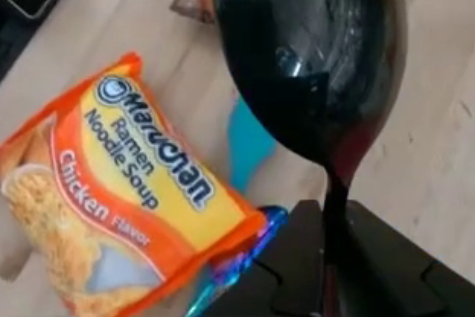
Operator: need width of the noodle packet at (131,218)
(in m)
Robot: 0.10 metres
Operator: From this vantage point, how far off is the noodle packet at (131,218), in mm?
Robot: 261 millimetres
